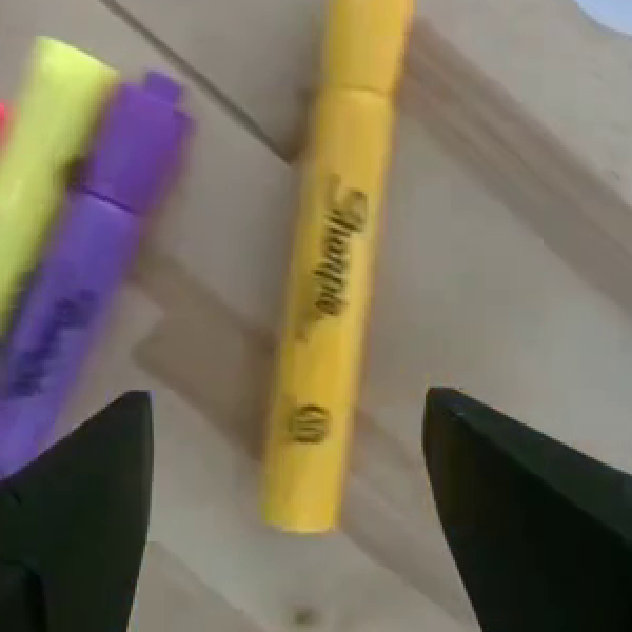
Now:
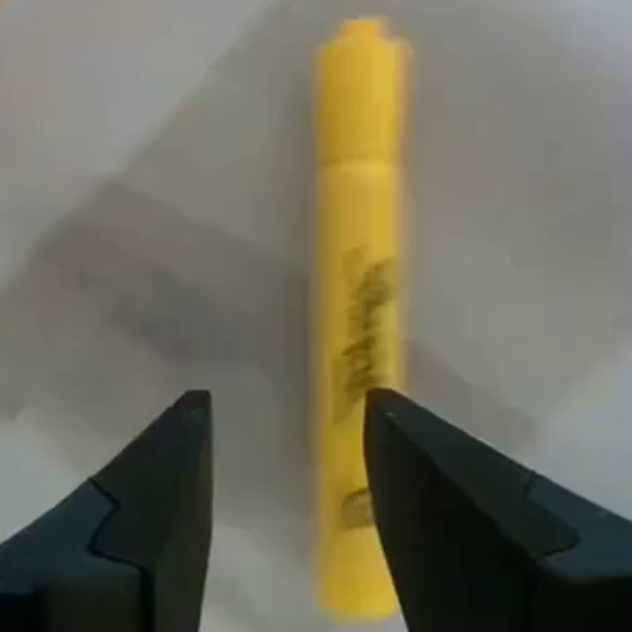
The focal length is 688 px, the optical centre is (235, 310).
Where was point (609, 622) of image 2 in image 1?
on the gripper
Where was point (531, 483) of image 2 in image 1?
on the gripper
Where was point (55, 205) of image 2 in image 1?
out of view
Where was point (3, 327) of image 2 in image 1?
out of view
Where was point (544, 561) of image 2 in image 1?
on the gripper
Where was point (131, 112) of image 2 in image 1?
out of view
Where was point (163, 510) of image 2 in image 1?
on the gripper
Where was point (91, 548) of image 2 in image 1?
on the gripper
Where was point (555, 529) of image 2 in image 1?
on the gripper
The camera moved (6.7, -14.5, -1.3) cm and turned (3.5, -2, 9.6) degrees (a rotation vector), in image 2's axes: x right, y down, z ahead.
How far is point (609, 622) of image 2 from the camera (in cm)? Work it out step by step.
Match in image 1: it moves with the camera, so can't triangulate
Estimated depth ~ 5.0 cm
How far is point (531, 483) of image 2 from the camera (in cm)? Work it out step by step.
Match in image 1: it moves with the camera, so can't triangulate
Estimated depth ~ 7.4 cm
